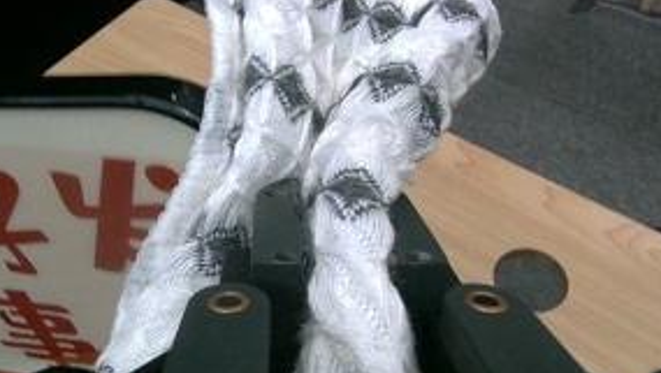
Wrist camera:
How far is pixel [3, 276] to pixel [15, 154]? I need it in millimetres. 57
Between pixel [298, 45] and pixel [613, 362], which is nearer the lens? pixel [298, 45]
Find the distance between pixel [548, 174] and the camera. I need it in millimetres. 1173
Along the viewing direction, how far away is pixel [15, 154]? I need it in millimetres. 120
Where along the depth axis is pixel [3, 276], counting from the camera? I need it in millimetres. 153
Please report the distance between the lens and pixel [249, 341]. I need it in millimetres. 63
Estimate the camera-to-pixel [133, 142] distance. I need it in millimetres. 113
